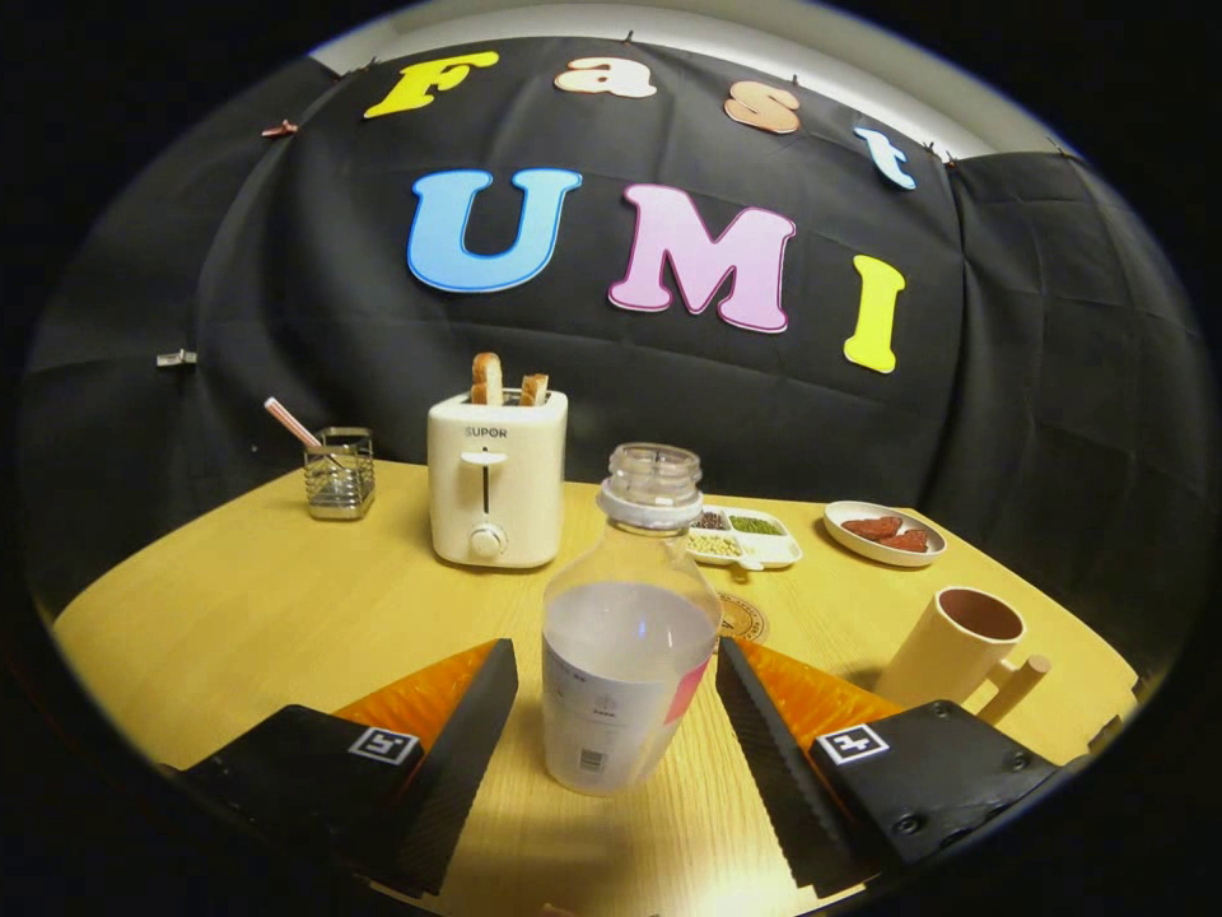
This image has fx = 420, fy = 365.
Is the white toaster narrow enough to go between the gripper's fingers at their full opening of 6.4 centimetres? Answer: Nope
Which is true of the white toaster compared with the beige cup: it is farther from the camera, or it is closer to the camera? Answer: Farther
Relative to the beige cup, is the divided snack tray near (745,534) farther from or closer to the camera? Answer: Farther
